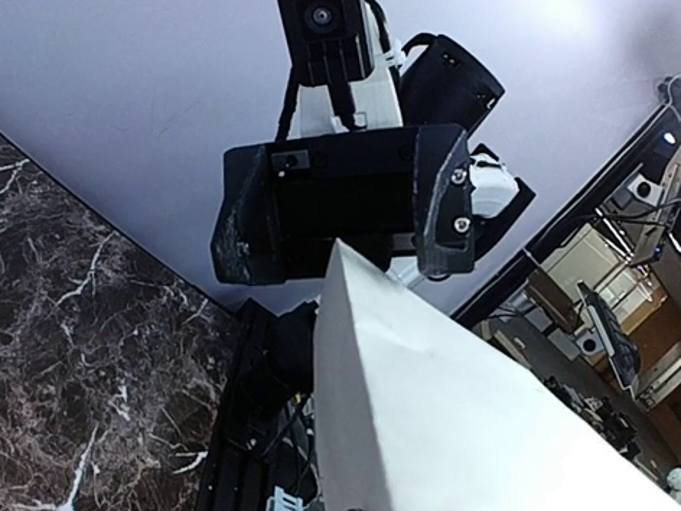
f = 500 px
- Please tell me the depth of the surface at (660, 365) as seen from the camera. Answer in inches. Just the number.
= 195.8
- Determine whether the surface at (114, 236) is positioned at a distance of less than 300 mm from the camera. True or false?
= false
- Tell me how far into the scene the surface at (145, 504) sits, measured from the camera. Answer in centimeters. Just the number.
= 38.4
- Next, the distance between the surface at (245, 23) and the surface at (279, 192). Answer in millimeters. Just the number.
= 492
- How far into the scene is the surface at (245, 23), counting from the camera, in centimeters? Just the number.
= 62.4
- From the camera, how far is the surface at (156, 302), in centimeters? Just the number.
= 62.0
